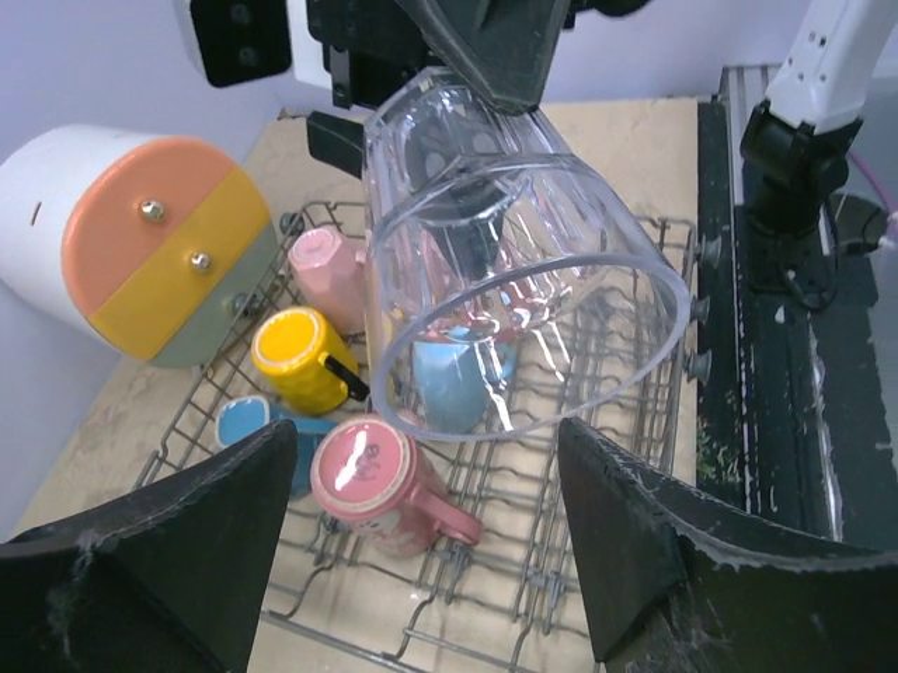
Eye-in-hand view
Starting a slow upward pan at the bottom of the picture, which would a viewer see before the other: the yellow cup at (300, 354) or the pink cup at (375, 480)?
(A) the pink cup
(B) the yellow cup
(A) the pink cup
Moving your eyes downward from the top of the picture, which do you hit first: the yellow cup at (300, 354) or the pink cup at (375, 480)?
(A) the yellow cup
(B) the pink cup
(A) the yellow cup
